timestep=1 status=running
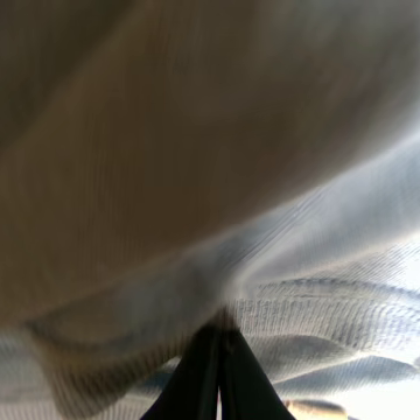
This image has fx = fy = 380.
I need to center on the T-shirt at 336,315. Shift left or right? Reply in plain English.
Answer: Confirmed: right.
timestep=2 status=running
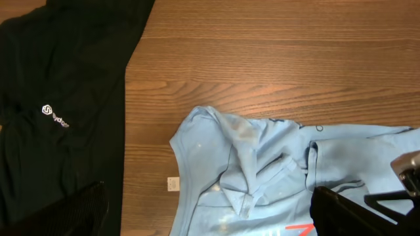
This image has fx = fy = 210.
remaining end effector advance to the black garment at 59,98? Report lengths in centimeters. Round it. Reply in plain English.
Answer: Around 30 cm to go.
